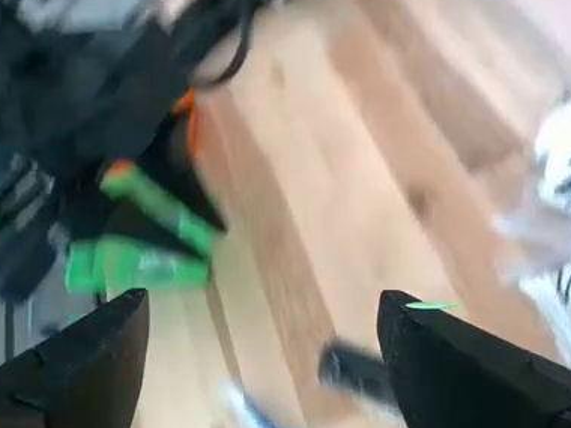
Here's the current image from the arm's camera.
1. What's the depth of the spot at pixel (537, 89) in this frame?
35.3 cm from the camera.
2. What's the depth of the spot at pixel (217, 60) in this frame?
53.8 cm from the camera.
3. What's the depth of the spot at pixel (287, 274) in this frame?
40.4 cm from the camera.
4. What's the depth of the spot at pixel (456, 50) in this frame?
39.3 cm from the camera.
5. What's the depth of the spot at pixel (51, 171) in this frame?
21.8 cm from the camera.
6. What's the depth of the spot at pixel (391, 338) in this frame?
10.2 cm from the camera.
